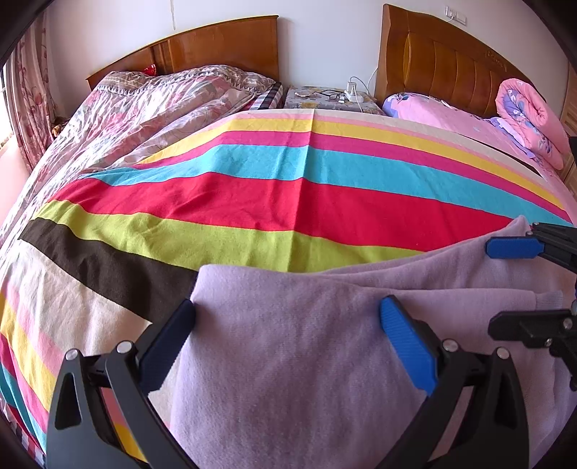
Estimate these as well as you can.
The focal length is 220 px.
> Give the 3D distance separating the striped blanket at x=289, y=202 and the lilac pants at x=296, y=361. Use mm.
129
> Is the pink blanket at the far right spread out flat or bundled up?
Bundled up
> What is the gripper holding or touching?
It is touching a piece of lilac cloth that looks like clothing.
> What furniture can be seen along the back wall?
Two wooden headboards and a small table
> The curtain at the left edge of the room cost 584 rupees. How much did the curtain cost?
The curtain cost 584 rupees.
